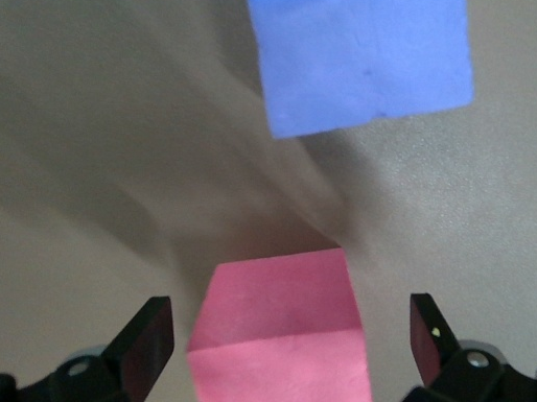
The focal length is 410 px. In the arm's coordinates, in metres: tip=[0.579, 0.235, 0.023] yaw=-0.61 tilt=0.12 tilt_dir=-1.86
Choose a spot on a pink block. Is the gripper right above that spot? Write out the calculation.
Pink block: pixel (281, 328)
Where the gripper would land: (292, 300)
Gap right in the image ≈ -0.003 m
Gap up in the image ≈ 0.006 m, ignoring height (the point only appears below the landing spot because of the viewpoint)
Image right, in the arm's axes = (cos(yaw), sin(yaw)) = (cos(-0.61), sin(-0.61)) = (0.820, -0.573)
Image up, in the arm's axes = (-sin(yaw), cos(yaw)) = (0.573, 0.820)
Move = gap right × image right + gap up × image up = -0.003 × (0.820, -0.573) + 0.006 × (0.573, 0.820) = (0.001, 0.007) m
New position = tip + move = (0.579, 0.235) + (0.001, 0.007) = (0.580, 0.242) m
Distance to move = √(0.001² + 0.007²) = 0.007 m
Lined up (within 0.02 m)? 0.007 < 0.02, so yes
